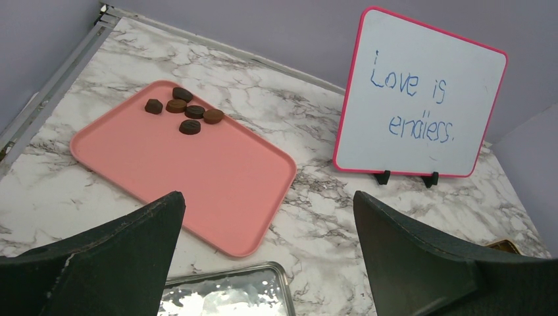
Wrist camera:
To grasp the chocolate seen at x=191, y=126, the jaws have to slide left.
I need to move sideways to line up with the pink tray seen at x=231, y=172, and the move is 0.075 meters to the left.
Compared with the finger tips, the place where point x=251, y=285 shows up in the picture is lower.
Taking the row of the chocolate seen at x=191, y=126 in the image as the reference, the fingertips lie below it.
